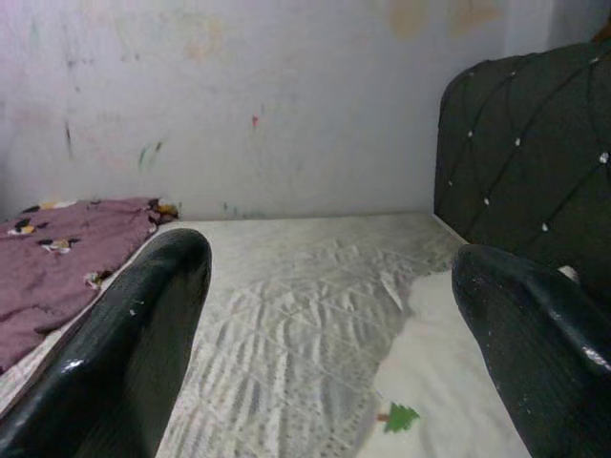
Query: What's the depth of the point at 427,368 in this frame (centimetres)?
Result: 47.4 centimetres
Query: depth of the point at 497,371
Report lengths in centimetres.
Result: 8.4 centimetres
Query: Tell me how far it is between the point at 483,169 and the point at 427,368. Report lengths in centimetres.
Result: 77.4 centimetres
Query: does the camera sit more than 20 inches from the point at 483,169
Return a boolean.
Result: True
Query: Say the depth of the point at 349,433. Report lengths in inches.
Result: 22.1 inches
